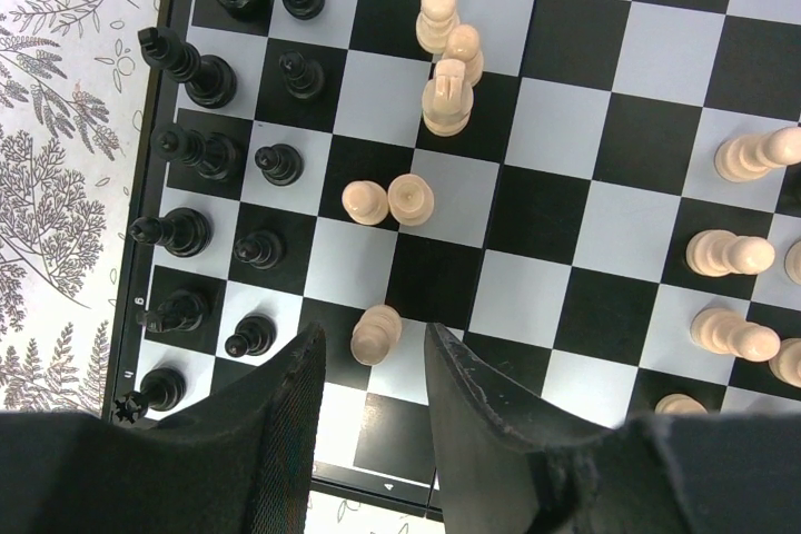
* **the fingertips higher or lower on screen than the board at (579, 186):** lower
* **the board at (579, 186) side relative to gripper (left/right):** right
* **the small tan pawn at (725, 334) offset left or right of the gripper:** 11.5cm right
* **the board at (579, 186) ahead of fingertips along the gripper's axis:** 5.3cm
